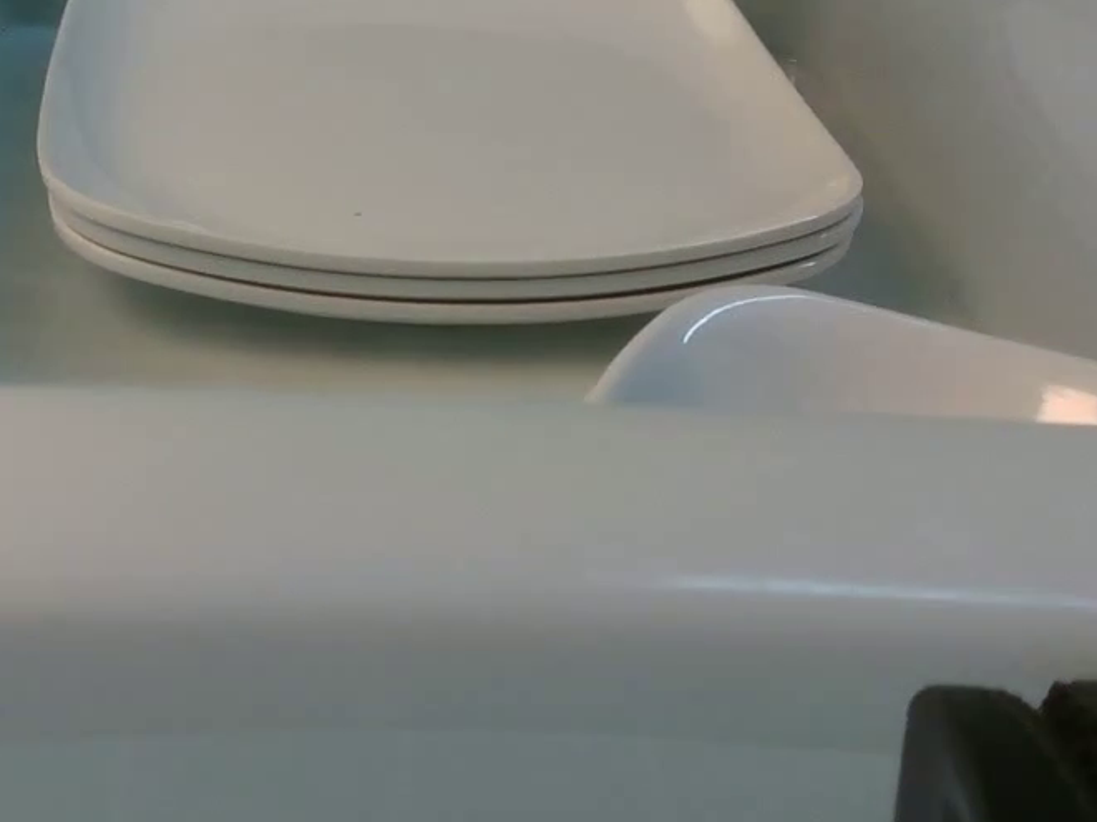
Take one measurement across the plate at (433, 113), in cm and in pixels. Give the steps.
Actual size ≈ 23.9 cm
Edges: (43, 96), (817, 118)
Size in the image = √((817 - 43)² + (118 - 96)²) = 774 px
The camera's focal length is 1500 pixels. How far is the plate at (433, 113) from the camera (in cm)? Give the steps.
Distance = focal length · actual size / size in the image = 1500 · 23.9 / 774 = 46.3 cm
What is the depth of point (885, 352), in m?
0.330
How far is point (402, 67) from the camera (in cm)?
51.4
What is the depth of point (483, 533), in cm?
13.6
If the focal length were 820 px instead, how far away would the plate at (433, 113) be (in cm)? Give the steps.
Distance = focal length · actual size / size in the image = 820 · 23.9 / 774 = 25.3 cm
